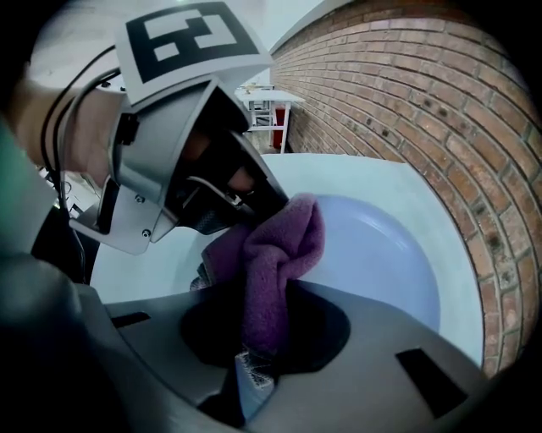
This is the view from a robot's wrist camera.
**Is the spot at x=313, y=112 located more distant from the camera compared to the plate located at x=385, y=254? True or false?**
true

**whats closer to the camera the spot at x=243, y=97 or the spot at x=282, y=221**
the spot at x=282, y=221

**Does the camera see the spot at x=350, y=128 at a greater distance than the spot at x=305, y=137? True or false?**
false

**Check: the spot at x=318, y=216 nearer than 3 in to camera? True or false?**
false

